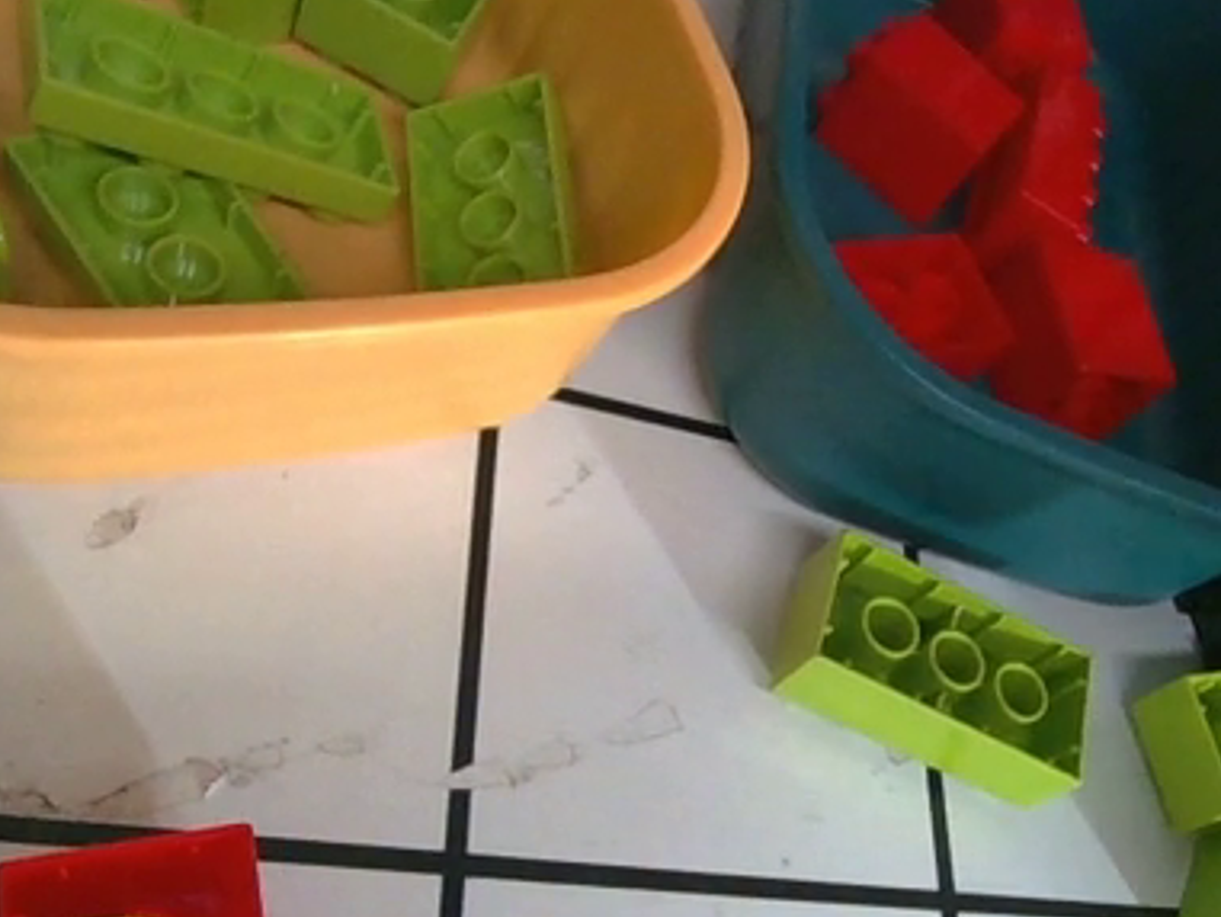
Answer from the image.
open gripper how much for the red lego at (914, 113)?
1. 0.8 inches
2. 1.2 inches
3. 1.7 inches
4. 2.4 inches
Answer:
3. 1.7 inches
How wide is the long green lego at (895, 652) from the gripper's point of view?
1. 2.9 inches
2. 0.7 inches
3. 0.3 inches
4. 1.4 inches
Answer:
4. 1.4 inches
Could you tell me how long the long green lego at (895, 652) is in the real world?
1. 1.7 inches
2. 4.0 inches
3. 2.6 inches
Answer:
3. 2.6 inches
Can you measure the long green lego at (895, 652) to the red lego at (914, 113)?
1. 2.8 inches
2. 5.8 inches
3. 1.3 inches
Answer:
2. 5.8 inches
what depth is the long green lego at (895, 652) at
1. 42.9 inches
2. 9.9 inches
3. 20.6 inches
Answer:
2. 9.9 inches
